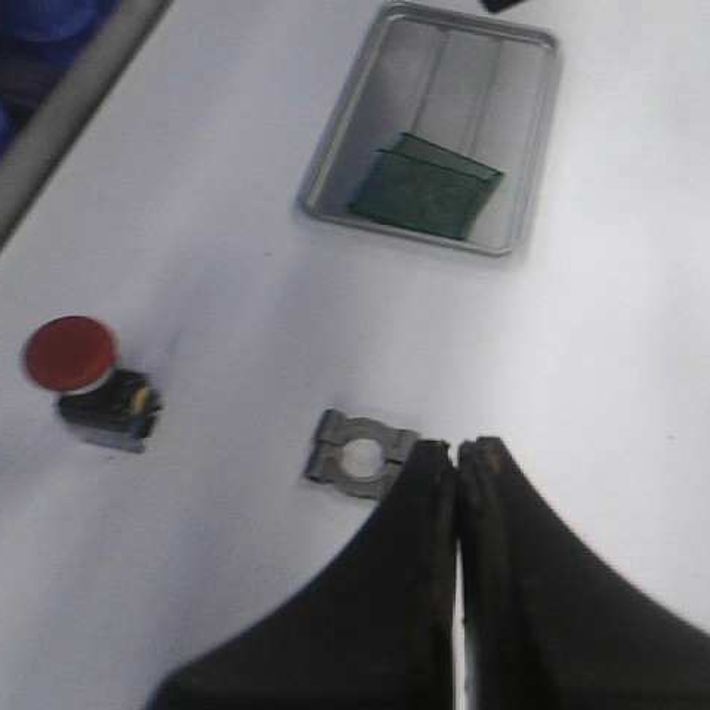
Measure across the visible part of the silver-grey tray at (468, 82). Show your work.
True size ~ 14.9 cm
Edges: (338, 105), (542, 148)
Size in pixels = sqrt((542 - 338)**2 + (148 - 105)**2) = 208 px
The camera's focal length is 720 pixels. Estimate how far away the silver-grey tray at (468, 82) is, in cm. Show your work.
Depth = focal length * true size / size in pixels = 720 * 14.9 / 208 = 51.6 cm
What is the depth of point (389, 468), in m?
0.367
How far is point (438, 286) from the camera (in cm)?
44.6
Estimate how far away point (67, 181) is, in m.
0.472
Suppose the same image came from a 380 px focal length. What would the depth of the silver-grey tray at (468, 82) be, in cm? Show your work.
Depth = focal length * true size / size in pixels = 380 * 14.9 / 208 = 27.2 cm
